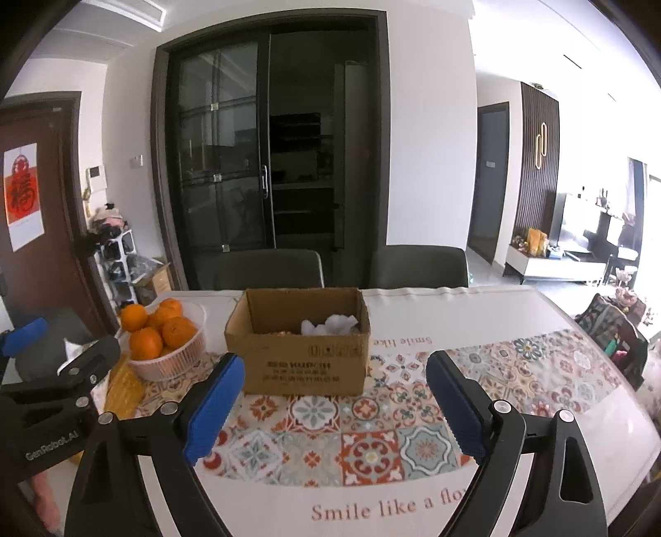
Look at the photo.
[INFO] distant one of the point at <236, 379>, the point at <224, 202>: The point at <224, 202>.
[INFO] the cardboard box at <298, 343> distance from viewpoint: 37.6 centimeters.
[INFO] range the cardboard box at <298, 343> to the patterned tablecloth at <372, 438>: 20.3 centimeters.
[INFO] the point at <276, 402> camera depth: 42.8 centimeters.
